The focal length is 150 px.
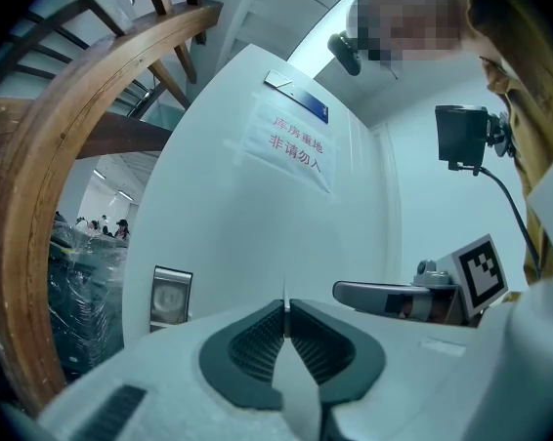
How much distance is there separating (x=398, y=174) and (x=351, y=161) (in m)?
0.339

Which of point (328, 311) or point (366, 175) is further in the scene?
point (366, 175)

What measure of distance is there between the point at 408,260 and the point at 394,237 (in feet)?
0.427

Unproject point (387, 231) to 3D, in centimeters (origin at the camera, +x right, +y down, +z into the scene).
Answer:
(54.3, 4.8, 61.8)

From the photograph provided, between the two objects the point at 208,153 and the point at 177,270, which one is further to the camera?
the point at 208,153

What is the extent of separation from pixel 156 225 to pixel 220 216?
0.122 m

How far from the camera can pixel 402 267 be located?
51.1 centimetres

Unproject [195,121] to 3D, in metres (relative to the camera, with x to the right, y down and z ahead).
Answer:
(-0.184, -0.229, 0.283)

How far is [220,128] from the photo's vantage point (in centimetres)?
30.9

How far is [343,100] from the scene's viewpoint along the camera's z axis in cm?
100.5

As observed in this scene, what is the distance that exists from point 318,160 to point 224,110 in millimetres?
304

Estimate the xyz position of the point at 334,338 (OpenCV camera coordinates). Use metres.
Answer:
(0.029, 0.059, 0.058)

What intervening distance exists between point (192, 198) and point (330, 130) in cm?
54.4

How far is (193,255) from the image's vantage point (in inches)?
9.90

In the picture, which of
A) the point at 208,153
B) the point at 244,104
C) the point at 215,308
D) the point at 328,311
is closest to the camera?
the point at 328,311

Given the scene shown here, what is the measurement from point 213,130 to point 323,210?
1.175 feet

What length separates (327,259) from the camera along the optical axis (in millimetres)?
404

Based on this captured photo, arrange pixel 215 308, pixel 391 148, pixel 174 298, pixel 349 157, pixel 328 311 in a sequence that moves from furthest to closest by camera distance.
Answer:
pixel 391 148 > pixel 349 157 > pixel 215 308 > pixel 174 298 > pixel 328 311

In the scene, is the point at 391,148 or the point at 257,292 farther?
the point at 391,148

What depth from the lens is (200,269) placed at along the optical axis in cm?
25.3

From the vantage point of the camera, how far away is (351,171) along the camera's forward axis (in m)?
0.530

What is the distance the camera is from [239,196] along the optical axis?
1.020ft

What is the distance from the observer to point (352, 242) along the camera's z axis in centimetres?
46.8
